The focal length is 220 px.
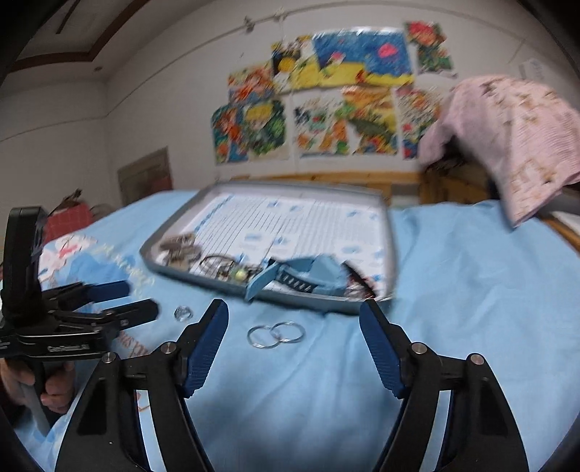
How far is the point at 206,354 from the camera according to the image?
81 millimetres

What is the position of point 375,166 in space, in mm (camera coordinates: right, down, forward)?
(416, -390, 1010)

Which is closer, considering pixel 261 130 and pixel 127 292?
pixel 127 292

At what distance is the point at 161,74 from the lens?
3.748 feet

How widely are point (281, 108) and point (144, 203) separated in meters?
0.894

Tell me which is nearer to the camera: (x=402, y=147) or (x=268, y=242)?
(x=268, y=242)

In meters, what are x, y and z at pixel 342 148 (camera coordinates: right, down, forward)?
(0.254, -0.484, 1.029)

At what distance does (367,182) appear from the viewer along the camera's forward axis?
101.0 centimetres

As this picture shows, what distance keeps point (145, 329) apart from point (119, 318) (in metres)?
0.089

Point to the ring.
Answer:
(183,312)

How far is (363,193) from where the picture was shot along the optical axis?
385 mm

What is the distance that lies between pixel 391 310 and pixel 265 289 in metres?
0.124

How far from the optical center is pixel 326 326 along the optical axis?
0.191 m

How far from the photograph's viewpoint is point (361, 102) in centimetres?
90.0

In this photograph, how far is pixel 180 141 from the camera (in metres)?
1.316

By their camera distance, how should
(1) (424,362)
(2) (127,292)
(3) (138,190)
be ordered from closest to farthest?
(1) (424,362) < (2) (127,292) < (3) (138,190)

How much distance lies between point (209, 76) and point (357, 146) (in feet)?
3.425

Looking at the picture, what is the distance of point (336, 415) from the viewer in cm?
10.8
